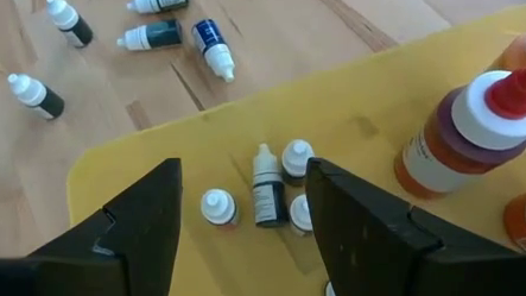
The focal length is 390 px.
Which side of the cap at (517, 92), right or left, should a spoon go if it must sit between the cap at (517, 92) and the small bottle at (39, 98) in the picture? left
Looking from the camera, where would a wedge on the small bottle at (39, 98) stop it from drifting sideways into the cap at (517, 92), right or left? right
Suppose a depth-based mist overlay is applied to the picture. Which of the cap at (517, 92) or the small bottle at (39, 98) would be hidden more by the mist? the small bottle
